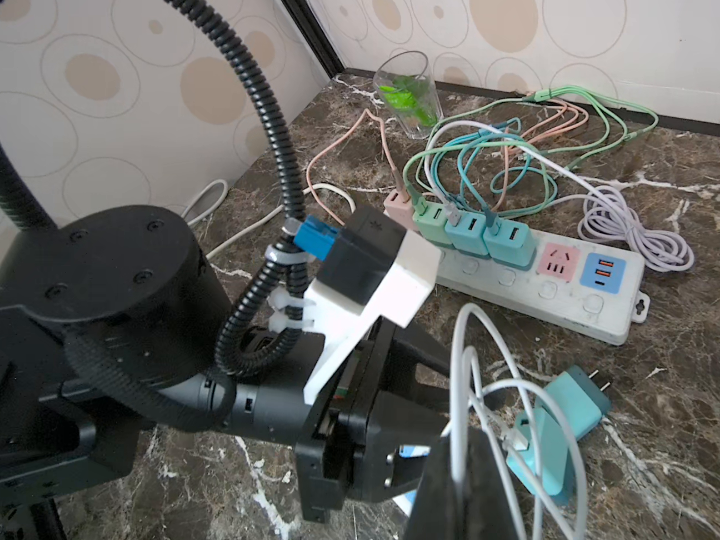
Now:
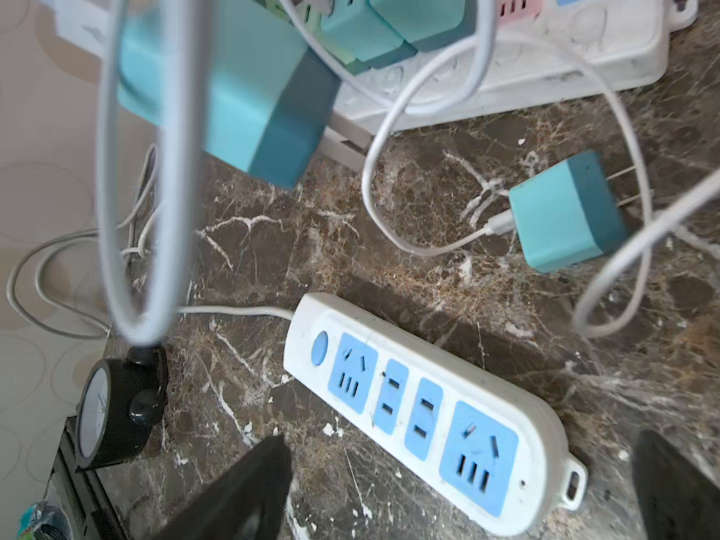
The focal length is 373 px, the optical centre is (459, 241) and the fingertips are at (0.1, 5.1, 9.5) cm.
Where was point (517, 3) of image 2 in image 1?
[558, 267]
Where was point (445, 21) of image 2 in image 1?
[518, 261]
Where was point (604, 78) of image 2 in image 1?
[594, 333]
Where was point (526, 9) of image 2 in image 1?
[562, 274]
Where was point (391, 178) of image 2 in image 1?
[442, 319]
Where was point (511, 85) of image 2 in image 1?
[545, 311]
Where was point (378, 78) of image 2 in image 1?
[459, 258]
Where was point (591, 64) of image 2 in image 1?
[590, 326]
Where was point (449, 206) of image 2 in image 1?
[481, 358]
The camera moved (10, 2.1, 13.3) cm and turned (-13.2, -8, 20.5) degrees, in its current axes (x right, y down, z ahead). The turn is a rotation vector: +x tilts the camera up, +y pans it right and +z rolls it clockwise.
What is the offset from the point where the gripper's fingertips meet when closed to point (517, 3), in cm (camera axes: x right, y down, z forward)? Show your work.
Same point in image 1: (558, 267)
Lens distortion: small, but non-square pixels can throw off triangulation
Estimated depth ≈ 20.0 cm
Right of the camera ≈ 3.1 cm
Down from the camera ≈ -11.9 cm
Offset = (right, down, depth) - fingertips = (3.1, -11.9, 20.0) - (0.1, 5.1, 9.5) = (3.0, -17.0, 10.5) cm
Is that point where the fingertips would close? no
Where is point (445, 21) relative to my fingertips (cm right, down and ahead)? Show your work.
Same point in image 1: (518, 261)
Lens distortion: small, but non-square pixels can throw off triangulation
Estimated depth ≈ 20.0 cm
Right of the camera ≈ -0.7 cm
Down from the camera ≈ -11.0 cm
Offset = (right, down, depth) - fingertips = (-0.7, -11.0, 20.0) - (0.1, 5.1, 9.5) = (-0.8, -16.1, 10.5) cm
Is that point where the fingertips would close? no
